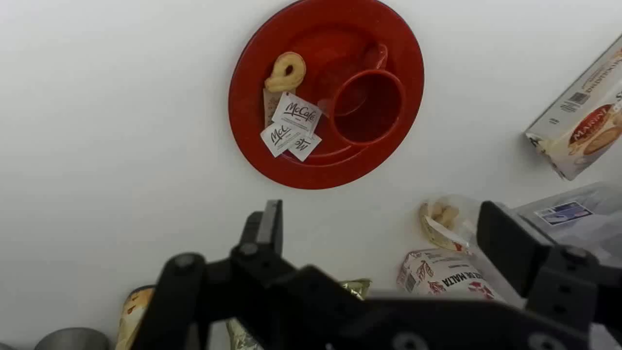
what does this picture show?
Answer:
a red plate holding a red cup, a ring-shaped biscuit and some mccafé packets sits on a white surface, with food packages around it and a black gripper in the foreground.
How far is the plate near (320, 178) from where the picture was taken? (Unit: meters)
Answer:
0.53
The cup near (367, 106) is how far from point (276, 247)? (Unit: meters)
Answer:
0.37
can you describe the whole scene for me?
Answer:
a black gripper reaches in from the bottom over a white surface. near the top there's a red plate with a red cup, a twisted ring-shaped biscuit and a few white mccafé packets on it. food boxes and bags are on the right, and a metal container and some other packaging are partly visible along the bottom.
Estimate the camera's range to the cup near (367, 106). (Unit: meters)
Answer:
0.47
